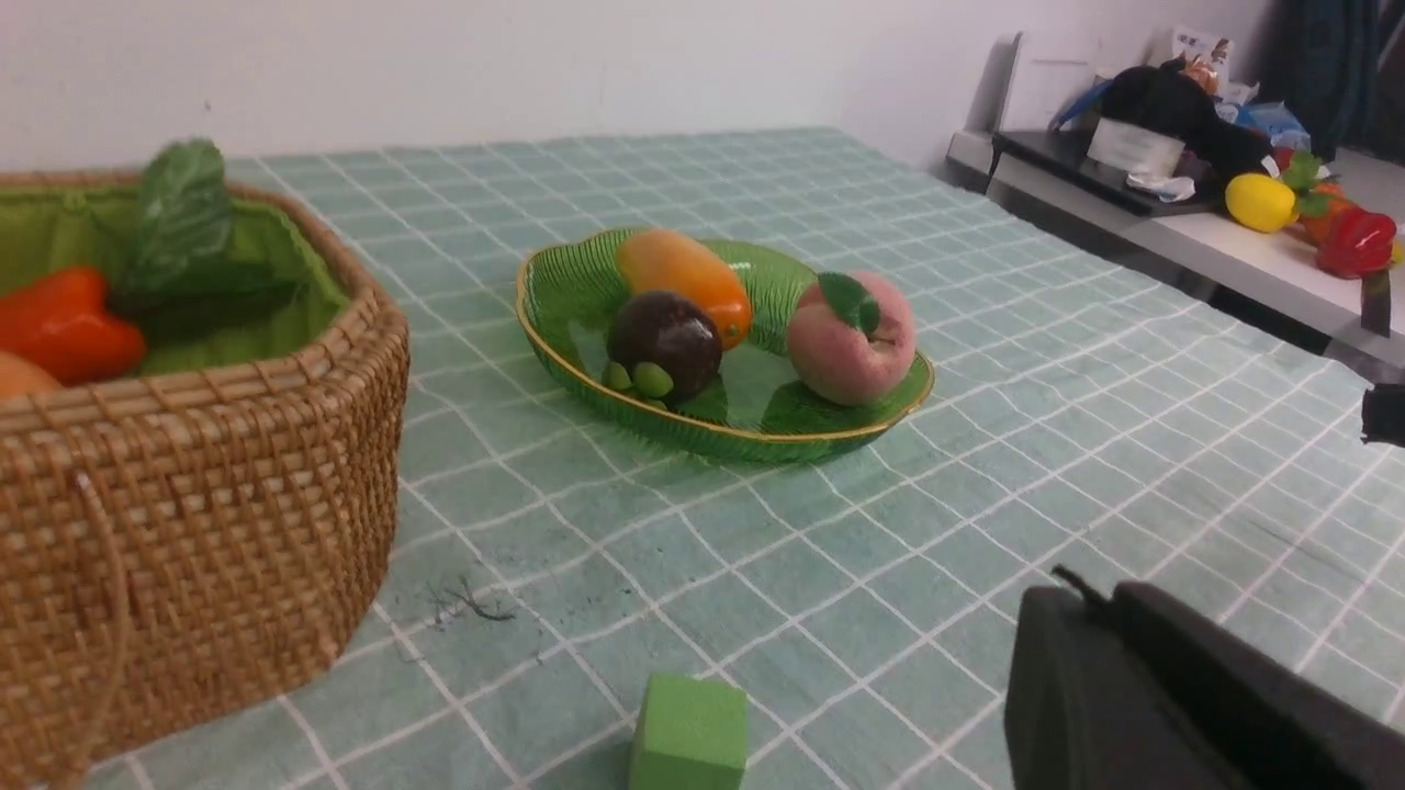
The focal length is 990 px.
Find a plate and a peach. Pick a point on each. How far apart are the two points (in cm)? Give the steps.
Plate: pixel (568, 303), depth ~ 62.9 cm
Peach: pixel (851, 365), depth ~ 57.6 cm
Offset across the image ~ 17.7 cm
Depth offset = 62.9 - 57.6 = 5.3 cm
Total distance = sqrt(offset across the image**2 + depth offset**2) = sqrt(17.7**2 + 5.3**2) = 18.5 cm
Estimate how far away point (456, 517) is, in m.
0.460
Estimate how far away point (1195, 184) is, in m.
1.441
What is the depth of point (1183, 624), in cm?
10.4
